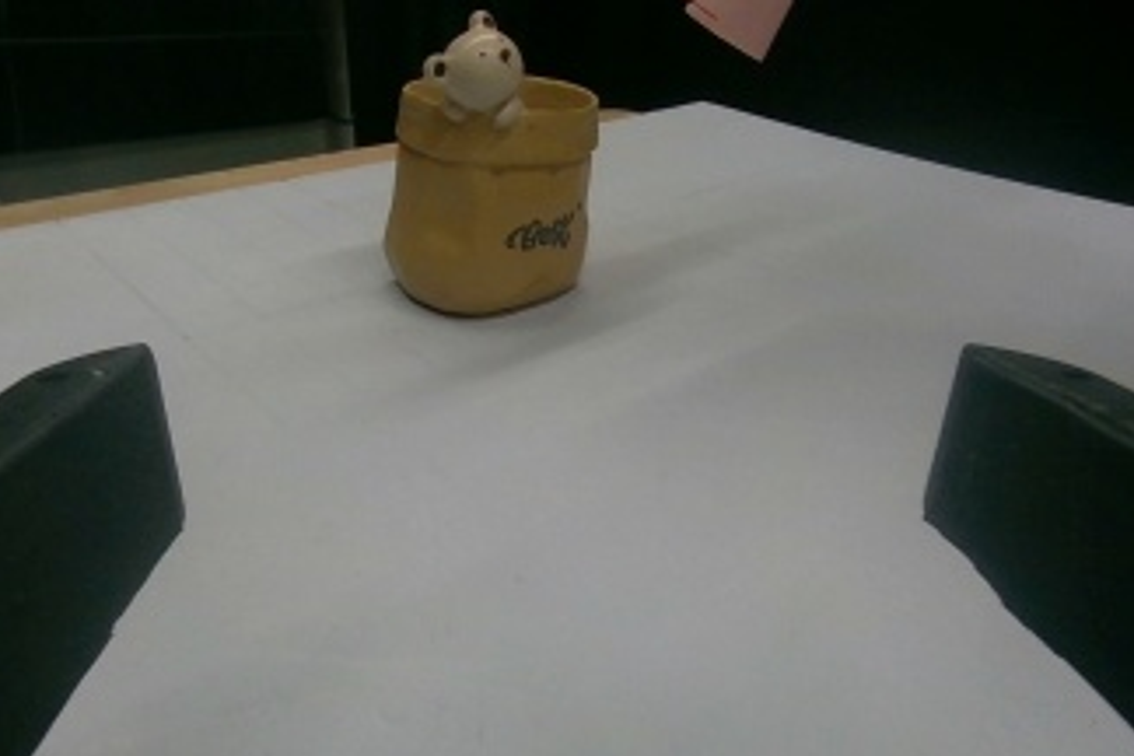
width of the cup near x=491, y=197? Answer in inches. 2.9 in.
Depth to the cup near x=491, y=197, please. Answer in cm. 27.4 cm.
